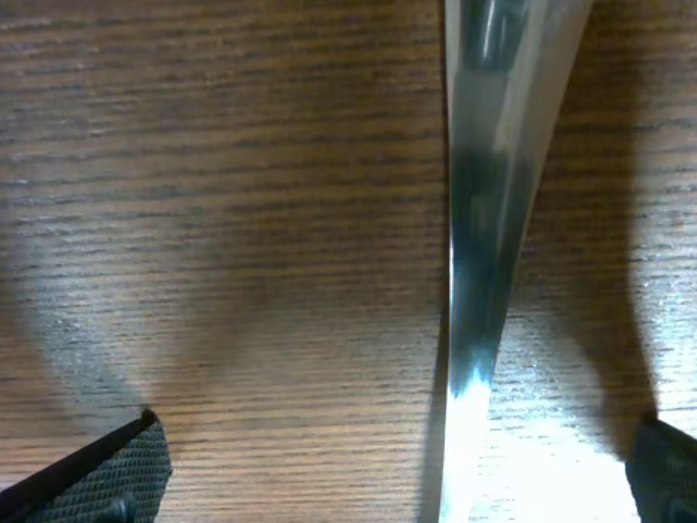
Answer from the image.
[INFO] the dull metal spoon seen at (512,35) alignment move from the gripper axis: Right 16 mm; up 72 mm.
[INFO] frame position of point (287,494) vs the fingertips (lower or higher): Lower.
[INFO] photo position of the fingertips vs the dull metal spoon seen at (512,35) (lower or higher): Lower.
